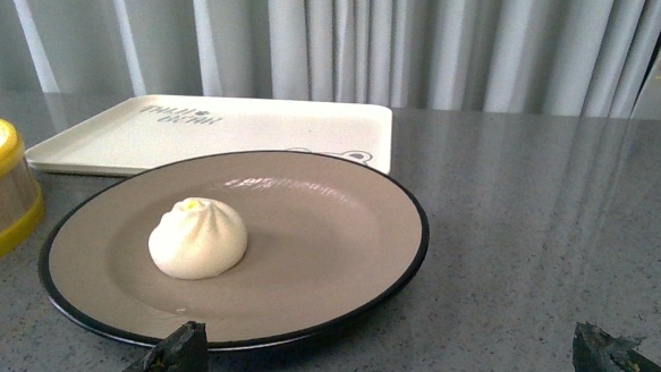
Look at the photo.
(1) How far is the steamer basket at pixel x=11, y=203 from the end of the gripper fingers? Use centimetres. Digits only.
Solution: 34.7
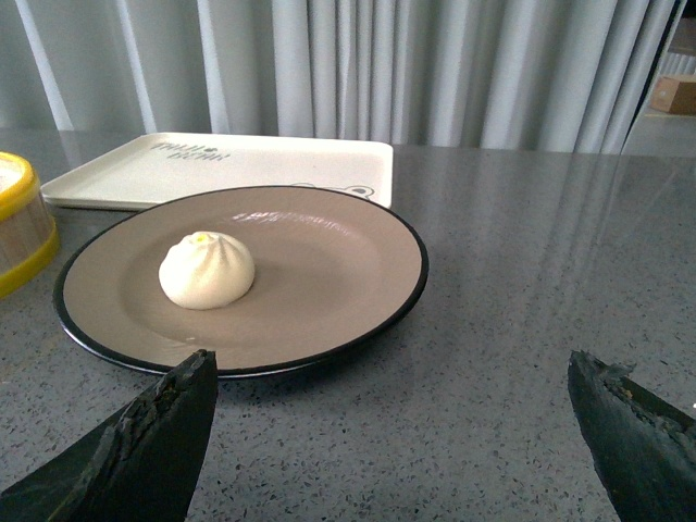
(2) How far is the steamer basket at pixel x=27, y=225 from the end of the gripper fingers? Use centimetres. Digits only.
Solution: 34.7
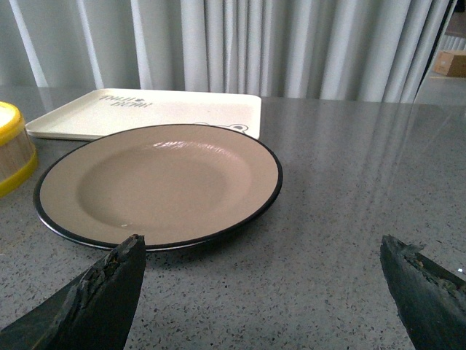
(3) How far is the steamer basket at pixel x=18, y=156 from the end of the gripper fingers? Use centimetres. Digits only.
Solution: 35.5
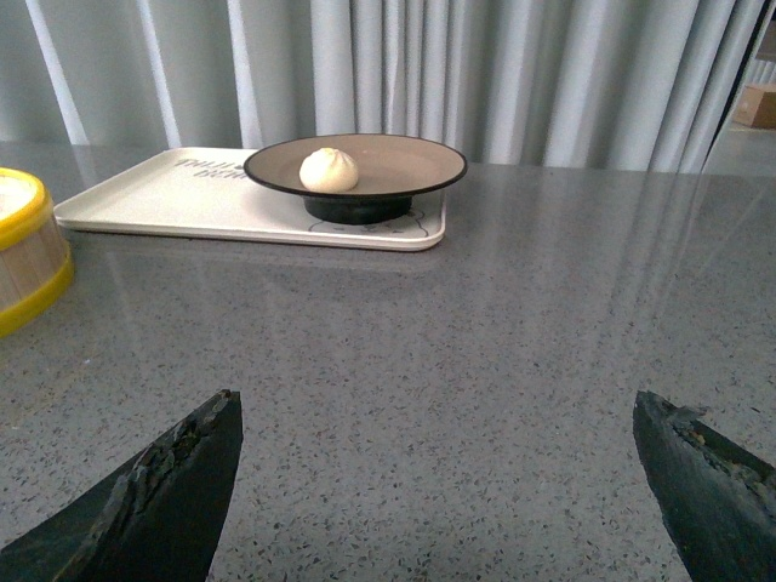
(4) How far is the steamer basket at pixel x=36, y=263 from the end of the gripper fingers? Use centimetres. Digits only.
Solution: 34.2
